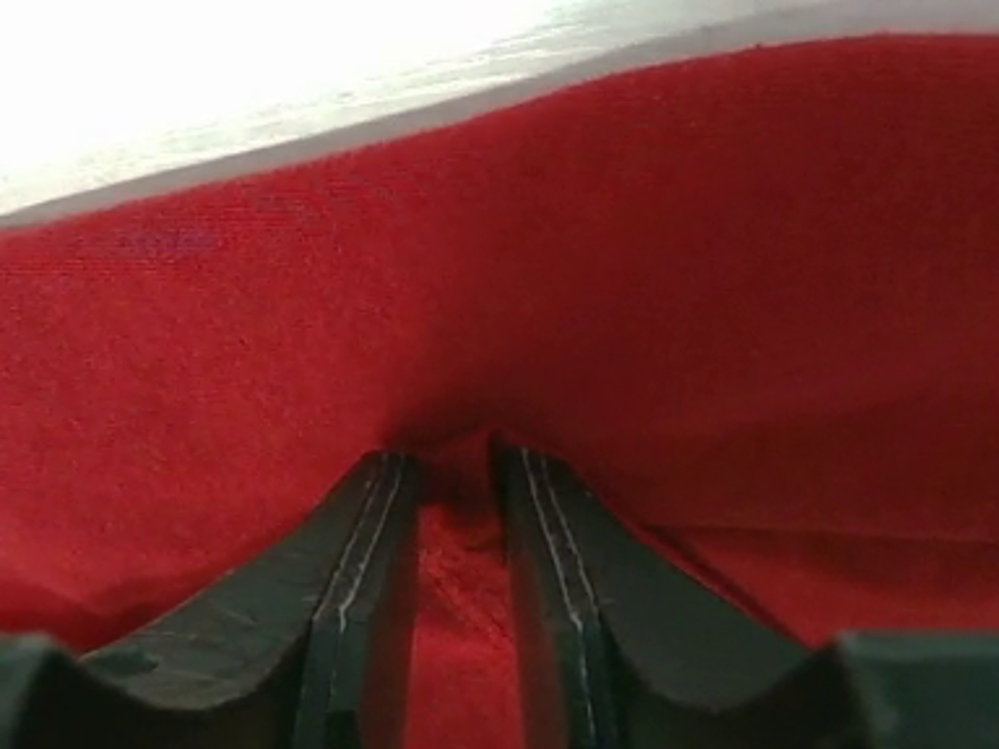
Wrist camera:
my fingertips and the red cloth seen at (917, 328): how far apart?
66mm.
